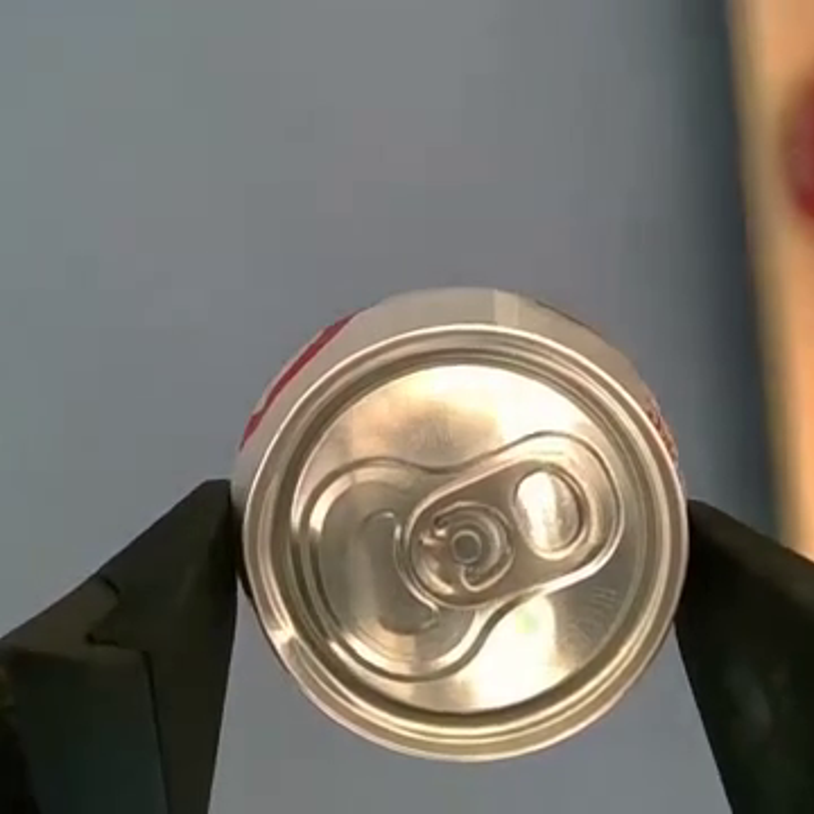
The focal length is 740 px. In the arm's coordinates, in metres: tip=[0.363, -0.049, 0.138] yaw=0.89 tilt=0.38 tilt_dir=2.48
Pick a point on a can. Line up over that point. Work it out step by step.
Can: at (462, 496)
Where the gripper would land: (467, 536)
Offset right in the picture ≈ -0.002 m
Offset up in the picture ≈ 0.007 m
Picture right, in the arm's axes = (cos(yaw), sin(yaw)) = (cos(0.89), sin(0.89)) = (0.629, 0.777)
Picture up, in the arm's axes = (-sin(yaw), cos(yaw)) = (-0.777, 0.629)
Move = offset right × picture right + offset up × picture up = -0.002 × (0.629, 0.777) + 0.007 × (-0.777, 0.629) = (-0.007, 0.003) m
Target = tip + move = (0.363, -0.049) + (-0.007, 0.003) = (0.356, -0.046) m
Length of the move = √((-0.007)² + 0.003²) = 0.008 m
Lined up already (within 0.02 m)? 0.008 < 0.02, so yes
